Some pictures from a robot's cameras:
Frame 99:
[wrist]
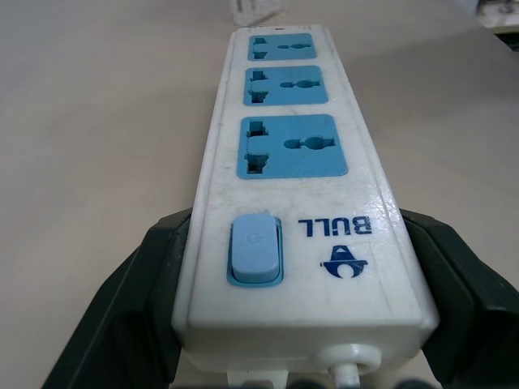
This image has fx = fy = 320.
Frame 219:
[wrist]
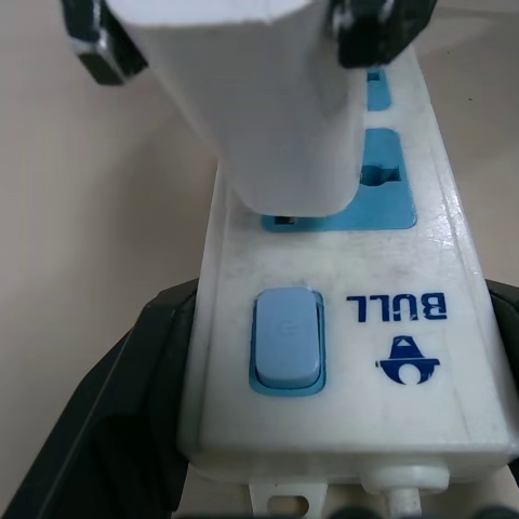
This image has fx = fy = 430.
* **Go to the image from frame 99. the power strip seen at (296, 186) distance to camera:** 0.088 m
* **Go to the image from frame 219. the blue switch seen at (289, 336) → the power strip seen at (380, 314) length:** 0.018 m
